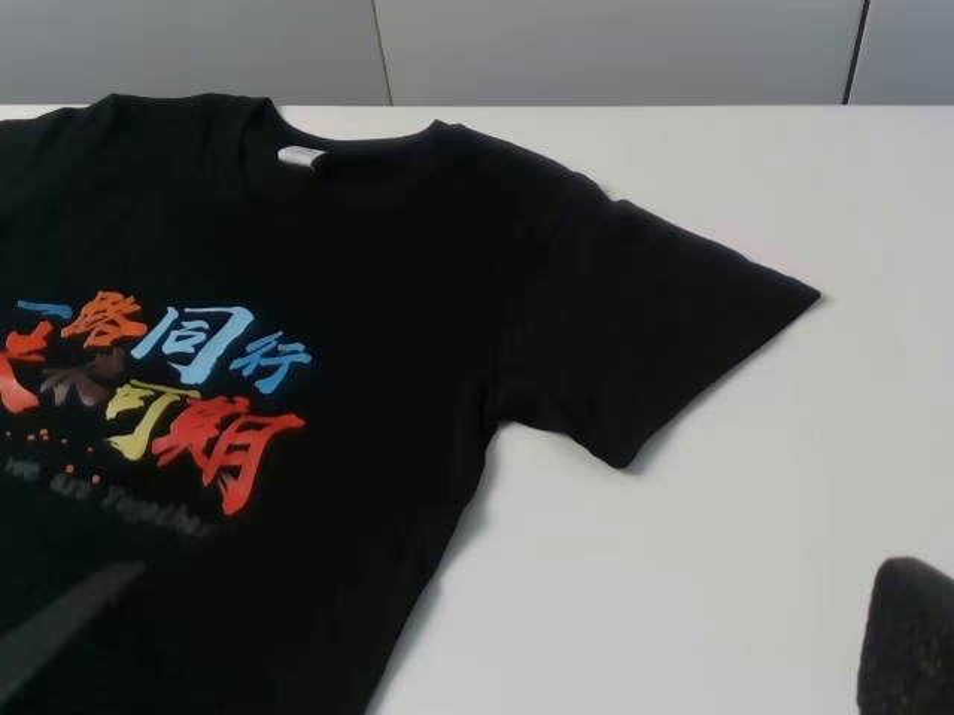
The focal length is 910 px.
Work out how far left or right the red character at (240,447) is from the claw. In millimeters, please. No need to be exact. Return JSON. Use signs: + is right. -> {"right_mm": -115}
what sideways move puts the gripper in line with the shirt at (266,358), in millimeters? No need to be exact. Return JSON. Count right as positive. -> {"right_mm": -110}
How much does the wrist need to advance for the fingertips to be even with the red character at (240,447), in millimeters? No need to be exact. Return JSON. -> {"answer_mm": 317}
